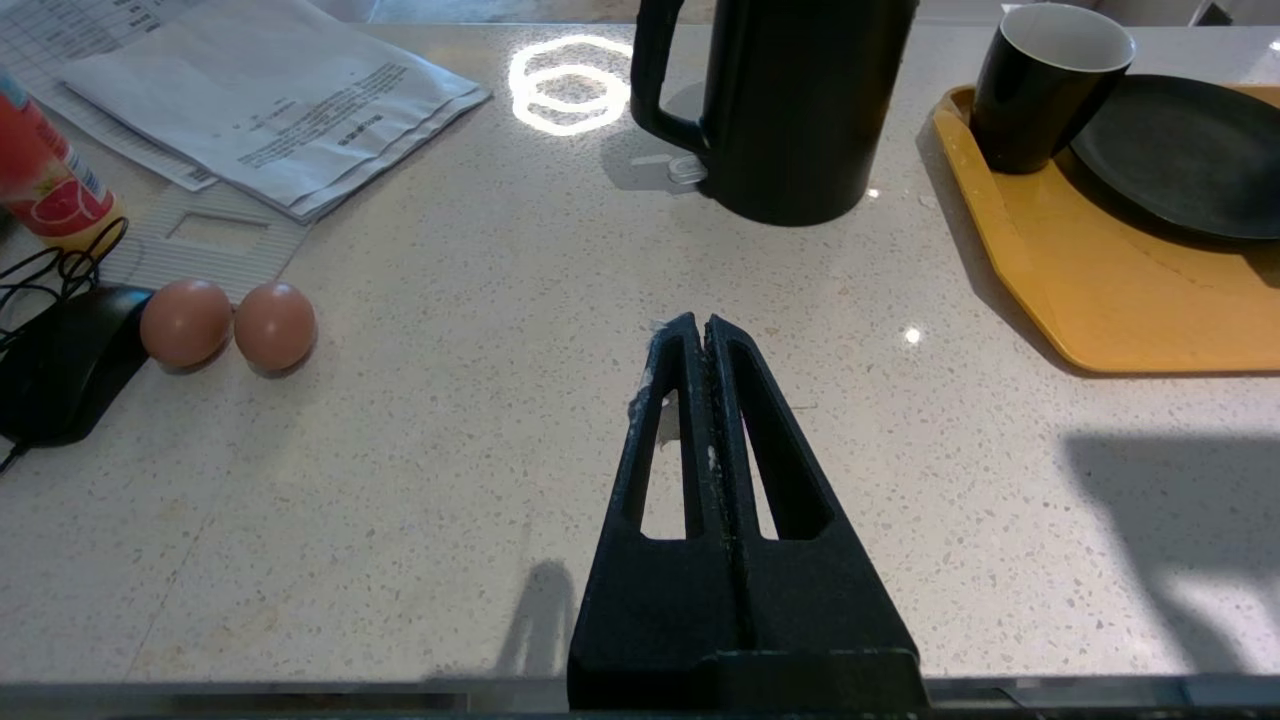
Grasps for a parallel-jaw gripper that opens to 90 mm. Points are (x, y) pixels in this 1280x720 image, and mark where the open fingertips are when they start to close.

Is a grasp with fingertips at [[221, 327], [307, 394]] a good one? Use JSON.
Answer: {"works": false, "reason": "blocked"}

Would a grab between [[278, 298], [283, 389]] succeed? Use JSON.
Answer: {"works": true}

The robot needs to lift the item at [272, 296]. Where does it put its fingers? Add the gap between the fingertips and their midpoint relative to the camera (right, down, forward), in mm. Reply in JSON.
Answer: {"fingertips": [[227, 348], [344, 333]], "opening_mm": 71, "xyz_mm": [-224, -18, 409]}

